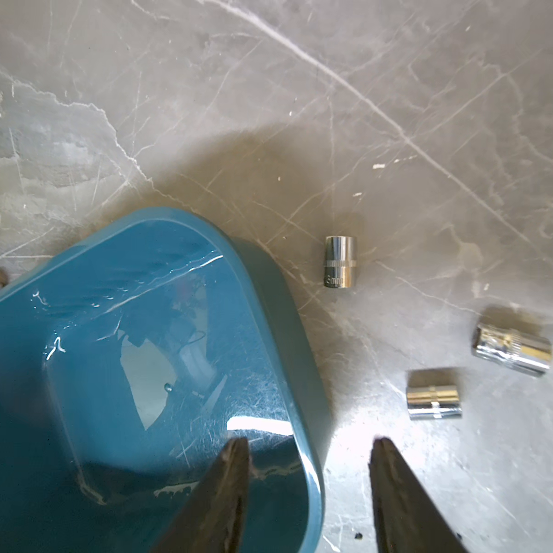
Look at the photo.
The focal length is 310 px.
**Question:** What is the forward (approach-axis) distance from the jaw tips to the box located at <120, 382>? No need to be exact.
**Answer:** 111 millimeters

**Question:** what's the side-to-side gap from the fingers to the box located at <120, 382>
No need to be exact.
**Answer:** 135 millimeters left

